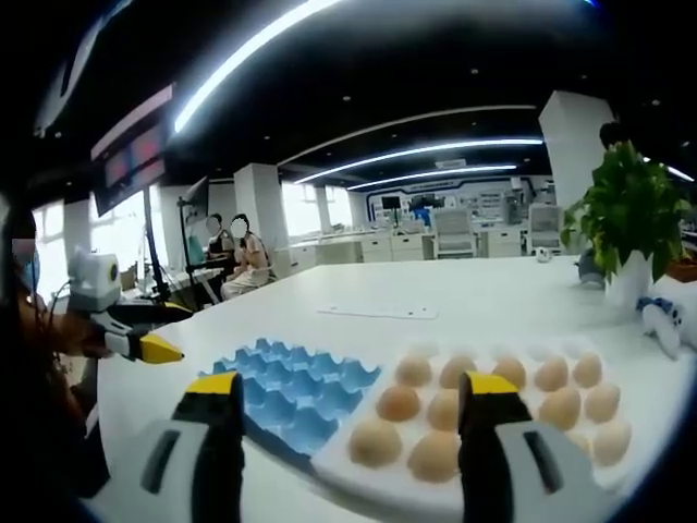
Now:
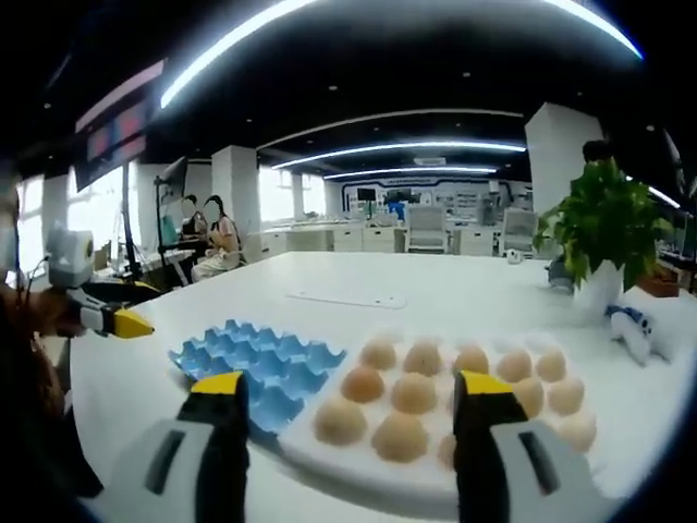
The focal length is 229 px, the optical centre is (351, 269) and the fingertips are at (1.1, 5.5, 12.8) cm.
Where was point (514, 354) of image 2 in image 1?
[552, 362]
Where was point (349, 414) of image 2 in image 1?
[384, 434]
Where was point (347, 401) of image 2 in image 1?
[382, 421]
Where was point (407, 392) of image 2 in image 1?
[444, 409]
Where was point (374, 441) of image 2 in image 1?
[409, 462]
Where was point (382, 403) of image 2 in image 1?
[418, 422]
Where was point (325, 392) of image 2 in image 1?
[359, 412]
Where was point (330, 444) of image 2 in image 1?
[365, 465]
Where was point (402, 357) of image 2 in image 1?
[438, 372]
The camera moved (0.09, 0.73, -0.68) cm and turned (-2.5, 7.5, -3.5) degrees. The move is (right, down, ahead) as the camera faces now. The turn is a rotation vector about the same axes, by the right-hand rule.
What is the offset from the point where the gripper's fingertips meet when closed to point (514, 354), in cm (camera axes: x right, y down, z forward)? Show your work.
In image 1: (552, 362)
Lens distortion: too large to triangulate
Depth: about 18.8 cm
Right of the camera: about 17.6 cm
Down from the camera: about 9.2 cm
From the fingertips = (right, down, depth) - fingertips = (17.6, 9.2, 18.8) - (1.1, 5.5, 12.8) = (16.5, 3.7, 6.0) cm
If I closed now, would that point be between the fingertips? no
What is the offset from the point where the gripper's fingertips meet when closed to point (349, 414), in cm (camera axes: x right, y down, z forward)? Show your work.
In image 1: (384, 434)
Lens distortion: too large to triangulate
Depth: about 15.3 cm
Right of the camera: about -0.2 cm
Down from the camera: about 11.3 cm
From the fingertips = (right, down, depth) - fingertips = (-0.2, 11.3, 15.3) - (1.1, 5.5, 12.8) = (-1.3, 5.8, 2.5) cm
If I closed now, would that point be between the fingertips? no
